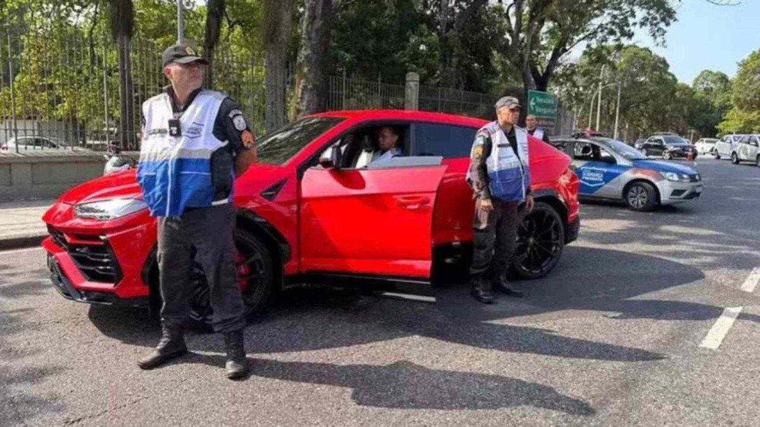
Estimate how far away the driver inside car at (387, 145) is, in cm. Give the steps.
Edge pixels: (385, 126), (385, 161)
Actual size ≈ 30.6 cm
Size in the image = 161 − 126 = 35 px
Focal length ≈ 580 px
Distance = focal length × actual size ÷ size in the image = 580 × 30.6 ÷ 35 = 507.1 cm
